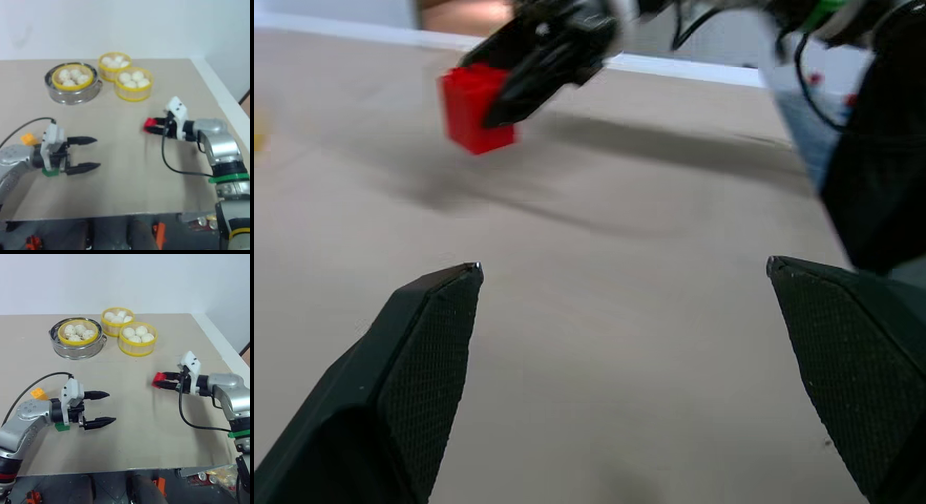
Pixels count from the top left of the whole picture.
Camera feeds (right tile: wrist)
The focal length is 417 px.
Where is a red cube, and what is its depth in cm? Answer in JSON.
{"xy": [473, 106], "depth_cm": 25.0}
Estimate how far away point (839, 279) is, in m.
0.08
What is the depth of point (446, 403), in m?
0.08
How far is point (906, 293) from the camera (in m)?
0.07
